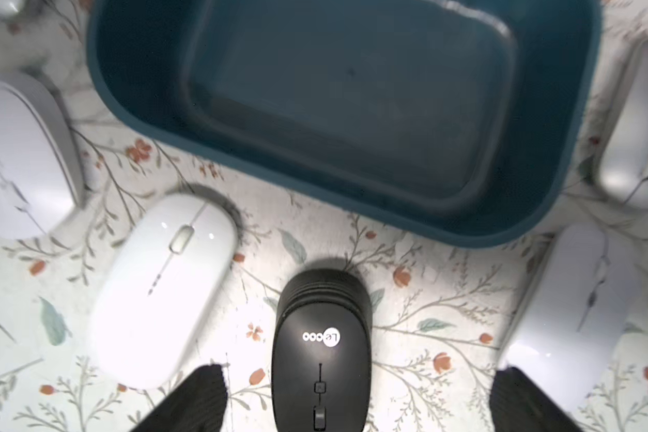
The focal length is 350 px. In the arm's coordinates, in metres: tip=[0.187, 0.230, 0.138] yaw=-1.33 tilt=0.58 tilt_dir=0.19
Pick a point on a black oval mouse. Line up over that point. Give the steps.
Black oval mouse: at (322, 355)
Spot straight below the gripper: (357, 308)
Offset right in the picture ~ -0.019 m
Offset up in the picture ~ -0.021 m
Picture right, in the arm's axes = (cos(yaw), sin(yaw)) = (cos(-1.33), sin(-1.33)) = (0.238, -0.971)
Picture up, in the arm's axes = (-sin(yaw), cos(yaw)) = (0.971, 0.238)
Move = offset right * picture right + offset up * picture up = -0.019 * (0.238, -0.971) + (-0.021) * (0.971, 0.238) = (-0.025, 0.013) m
New position = tip + move = (0.187, 0.230) + (-0.025, 0.013) = (0.162, 0.243) m
Length of the move = sqrt((-0.025)**2 + 0.013**2) = 0.028 m
Lined up already (within 0.02 m)? 0.028 >= 0.02, so no
